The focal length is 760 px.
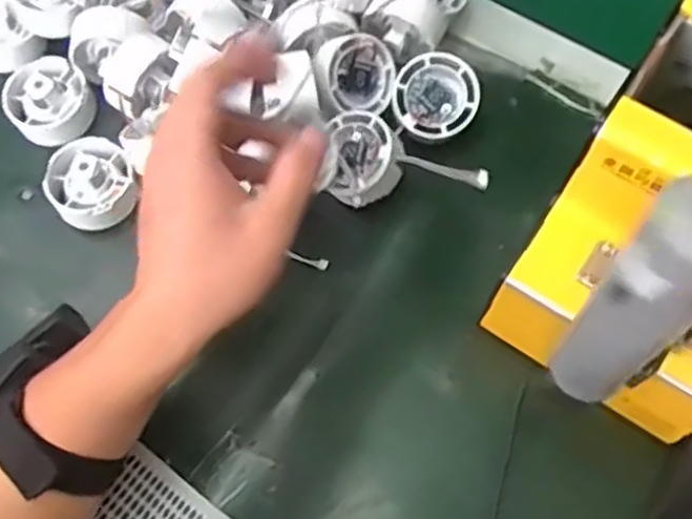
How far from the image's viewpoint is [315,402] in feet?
1.44

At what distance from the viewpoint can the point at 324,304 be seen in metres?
0.47

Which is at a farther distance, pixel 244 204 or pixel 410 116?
pixel 410 116

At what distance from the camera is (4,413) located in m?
0.36

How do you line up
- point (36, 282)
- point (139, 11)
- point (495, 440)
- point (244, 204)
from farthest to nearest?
point (139, 11) > point (36, 282) > point (495, 440) > point (244, 204)

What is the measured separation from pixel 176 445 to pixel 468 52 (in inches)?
12.72

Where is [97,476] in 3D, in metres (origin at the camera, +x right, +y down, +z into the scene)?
(-0.120, 0.105, 0.364)

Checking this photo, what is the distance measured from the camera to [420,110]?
1.607 feet

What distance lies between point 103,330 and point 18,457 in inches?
2.71

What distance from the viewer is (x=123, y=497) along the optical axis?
40.0 cm

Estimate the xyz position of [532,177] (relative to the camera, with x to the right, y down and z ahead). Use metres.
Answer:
(0.121, -0.053, 0.500)

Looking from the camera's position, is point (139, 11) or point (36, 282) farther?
point (139, 11)

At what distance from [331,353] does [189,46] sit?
205mm

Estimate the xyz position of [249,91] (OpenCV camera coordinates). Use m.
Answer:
(-0.060, -0.104, 0.470)

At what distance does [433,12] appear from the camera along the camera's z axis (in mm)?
504

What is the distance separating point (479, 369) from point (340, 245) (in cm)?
11.3

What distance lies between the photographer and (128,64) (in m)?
0.48

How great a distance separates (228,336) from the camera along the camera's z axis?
44.6 centimetres

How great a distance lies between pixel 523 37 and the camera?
0.54 m

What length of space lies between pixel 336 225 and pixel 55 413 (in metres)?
0.21

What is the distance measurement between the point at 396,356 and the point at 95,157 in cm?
22.1

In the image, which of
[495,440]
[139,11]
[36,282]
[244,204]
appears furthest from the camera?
[139,11]

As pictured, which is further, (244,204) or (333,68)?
(333,68)
